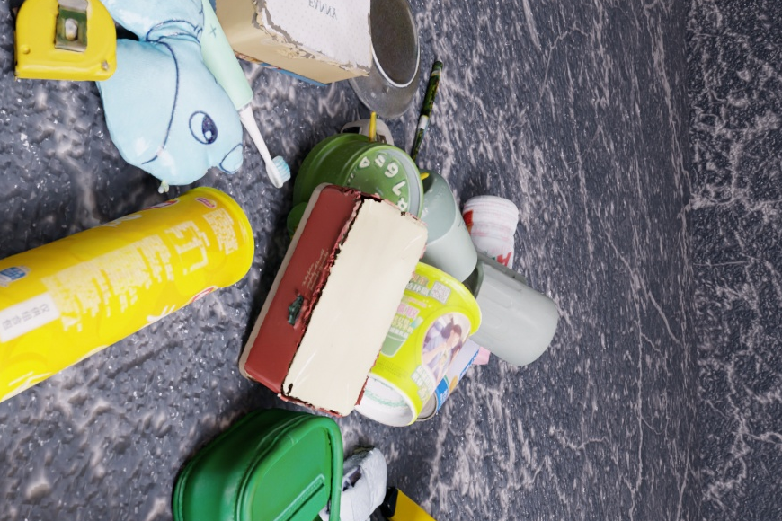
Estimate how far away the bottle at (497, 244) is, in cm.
98.2
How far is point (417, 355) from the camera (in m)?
0.706
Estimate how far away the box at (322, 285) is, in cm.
64.1
